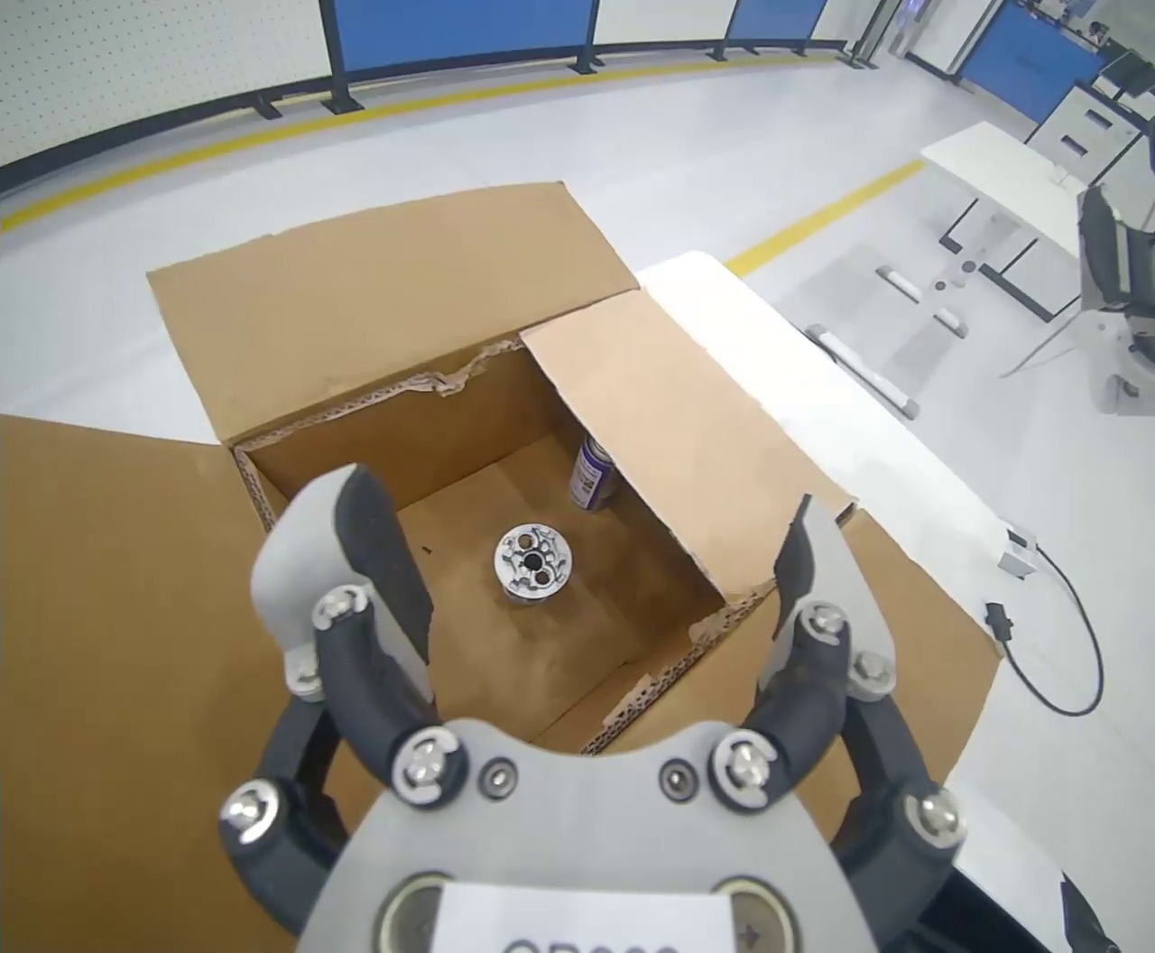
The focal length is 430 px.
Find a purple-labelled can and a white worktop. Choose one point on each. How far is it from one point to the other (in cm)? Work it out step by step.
Purple-labelled can: at (595, 470), depth ≈ 34.7 cm
White worktop: at (856, 423), depth ≈ 55.1 cm
Offset in the image plane ≈ 34.8 cm
Depth offset = 55.1 - 34.7 = 20.4 cm
Straight-line distance = sqrt(offset in the image plane^2 + depth offset^2) = sqrt(34.8^2 + 20.4^2) = 40.3 cm
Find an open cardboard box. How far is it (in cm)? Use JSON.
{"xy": [397, 297], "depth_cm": 27.9}
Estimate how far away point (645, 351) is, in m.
0.32
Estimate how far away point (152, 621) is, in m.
0.15
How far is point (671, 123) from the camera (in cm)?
228.5
